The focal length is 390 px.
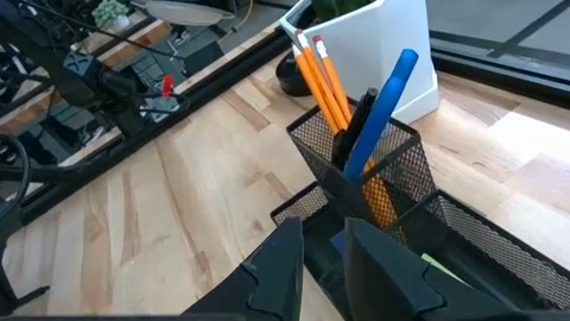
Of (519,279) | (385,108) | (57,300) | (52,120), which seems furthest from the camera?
(52,120)

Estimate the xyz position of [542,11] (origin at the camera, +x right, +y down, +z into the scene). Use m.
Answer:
(1.309, -0.758, 1.940)

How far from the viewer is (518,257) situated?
0.216 m

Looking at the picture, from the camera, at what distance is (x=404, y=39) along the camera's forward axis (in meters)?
0.351

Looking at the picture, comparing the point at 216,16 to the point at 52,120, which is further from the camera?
the point at 52,120

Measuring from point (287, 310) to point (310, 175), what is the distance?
0.357 metres

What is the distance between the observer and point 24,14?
1.754ft

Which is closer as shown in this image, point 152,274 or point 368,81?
point 368,81

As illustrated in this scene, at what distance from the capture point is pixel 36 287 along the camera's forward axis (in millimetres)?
498

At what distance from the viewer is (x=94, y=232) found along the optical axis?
1.754ft

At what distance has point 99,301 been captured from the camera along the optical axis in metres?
0.417

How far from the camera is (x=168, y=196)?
517mm

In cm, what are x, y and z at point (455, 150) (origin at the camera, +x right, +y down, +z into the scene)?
(15.6, -0.9, 34.9)

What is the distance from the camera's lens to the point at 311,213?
1.163 ft

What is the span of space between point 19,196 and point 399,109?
43.5 cm

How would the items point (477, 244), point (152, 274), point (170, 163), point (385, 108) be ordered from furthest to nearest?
point (170, 163)
point (152, 274)
point (477, 244)
point (385, 108)

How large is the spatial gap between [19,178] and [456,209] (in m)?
0.664

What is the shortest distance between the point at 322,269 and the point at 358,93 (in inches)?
6.91

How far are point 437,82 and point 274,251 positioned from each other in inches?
14.55

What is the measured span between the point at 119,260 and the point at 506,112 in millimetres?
446

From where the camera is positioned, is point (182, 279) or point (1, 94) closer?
point (182, 279)

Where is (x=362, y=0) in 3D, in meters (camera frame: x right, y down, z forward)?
(0.072, -0.147, 0.358)

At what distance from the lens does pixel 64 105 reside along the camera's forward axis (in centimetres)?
156.8
